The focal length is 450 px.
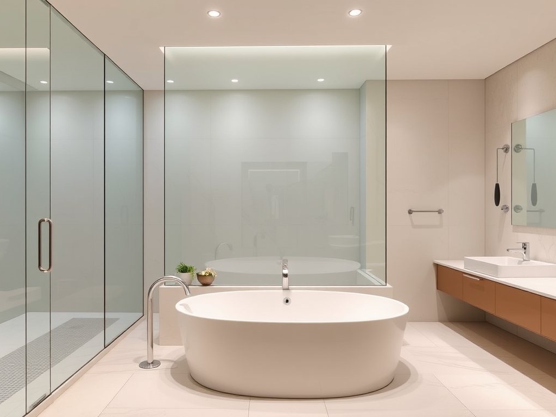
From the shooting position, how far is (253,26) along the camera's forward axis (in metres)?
3.35

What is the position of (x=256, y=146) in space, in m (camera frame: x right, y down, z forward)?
(-0.20, -0.54, 3.91)

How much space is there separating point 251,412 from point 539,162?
10.5 ft

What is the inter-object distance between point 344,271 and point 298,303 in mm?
501

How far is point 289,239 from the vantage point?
3.91 meters

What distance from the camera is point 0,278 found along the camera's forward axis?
87.8 inches

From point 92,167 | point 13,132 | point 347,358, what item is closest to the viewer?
point 13,132

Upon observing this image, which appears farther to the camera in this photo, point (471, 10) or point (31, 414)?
point (471, 10)

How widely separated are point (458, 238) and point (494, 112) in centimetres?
134

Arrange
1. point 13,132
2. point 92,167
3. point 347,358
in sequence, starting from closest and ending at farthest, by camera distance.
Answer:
point 13,132
point 347,358
point 92,167

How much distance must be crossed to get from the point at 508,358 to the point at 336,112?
8.10 ft

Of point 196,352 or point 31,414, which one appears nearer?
point 31,414

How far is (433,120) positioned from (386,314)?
7.74 feet

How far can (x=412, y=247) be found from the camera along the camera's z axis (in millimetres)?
4826

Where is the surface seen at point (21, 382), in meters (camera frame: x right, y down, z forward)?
(-1.42, 0.96, 2.41)

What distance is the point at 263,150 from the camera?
3.91 metres

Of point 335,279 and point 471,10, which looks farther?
point 335,279

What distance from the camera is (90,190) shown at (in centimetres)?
342

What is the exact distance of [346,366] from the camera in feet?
9.28

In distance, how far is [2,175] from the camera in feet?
7.40

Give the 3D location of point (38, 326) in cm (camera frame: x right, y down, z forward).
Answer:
(-142, 70, 259)

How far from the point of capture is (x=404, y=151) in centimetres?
483

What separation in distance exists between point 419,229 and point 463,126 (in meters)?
1.20
